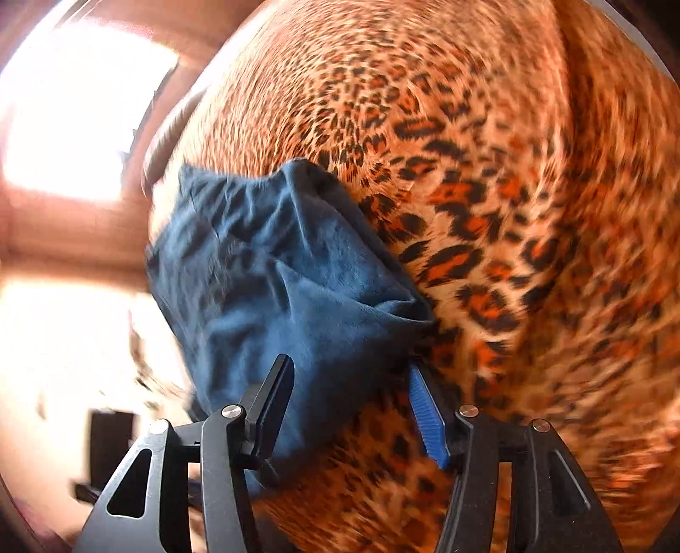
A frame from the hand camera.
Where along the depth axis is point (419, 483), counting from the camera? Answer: approximately 115 millimetres
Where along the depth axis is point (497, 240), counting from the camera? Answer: approximately 110 millimetres
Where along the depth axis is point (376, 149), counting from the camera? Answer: approximately 153 millimetres
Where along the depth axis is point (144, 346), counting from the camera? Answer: approximately 1555 millimetres
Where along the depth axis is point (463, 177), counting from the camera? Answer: approximately 120 millimetres
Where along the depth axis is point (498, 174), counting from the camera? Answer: approximately 108 millimetres
